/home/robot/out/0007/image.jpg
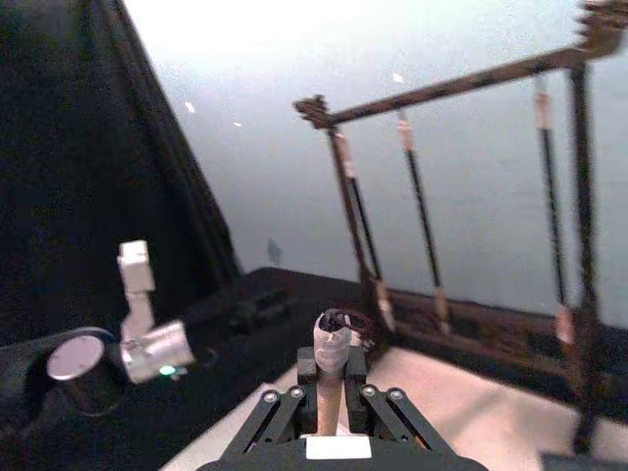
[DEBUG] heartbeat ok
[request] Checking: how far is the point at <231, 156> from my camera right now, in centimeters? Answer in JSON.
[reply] {"value_cm": 95.3}
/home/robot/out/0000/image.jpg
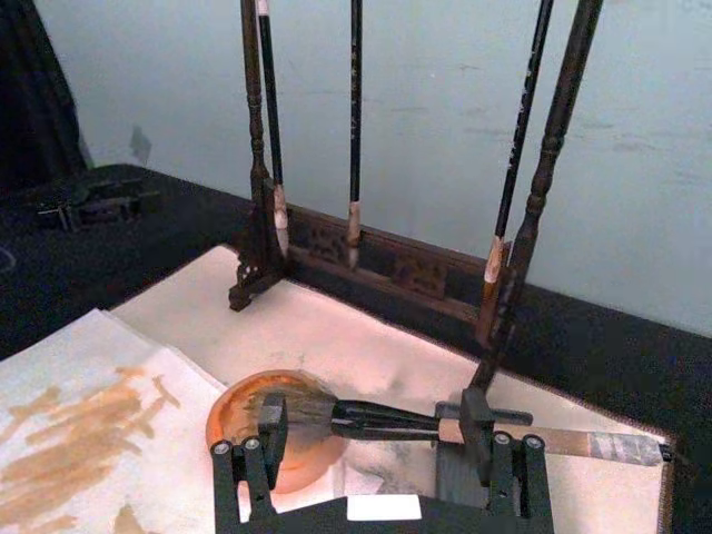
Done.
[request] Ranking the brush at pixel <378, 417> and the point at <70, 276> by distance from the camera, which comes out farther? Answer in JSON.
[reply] {"value": "point at <70, 276>"}
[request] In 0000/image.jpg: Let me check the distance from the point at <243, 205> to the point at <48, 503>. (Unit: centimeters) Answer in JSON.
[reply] {"value_cm": 47.8}
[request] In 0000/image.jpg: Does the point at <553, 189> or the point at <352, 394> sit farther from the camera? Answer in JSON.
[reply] {"value": "point at <553, 189>"}
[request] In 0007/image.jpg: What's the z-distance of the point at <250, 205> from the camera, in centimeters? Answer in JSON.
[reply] {"value_cm": 99.1}
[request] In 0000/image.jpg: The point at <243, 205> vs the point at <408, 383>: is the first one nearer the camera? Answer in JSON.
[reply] {"value": false}
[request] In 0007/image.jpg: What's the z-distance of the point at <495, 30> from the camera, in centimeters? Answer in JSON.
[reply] {"value_cm": 43.6}
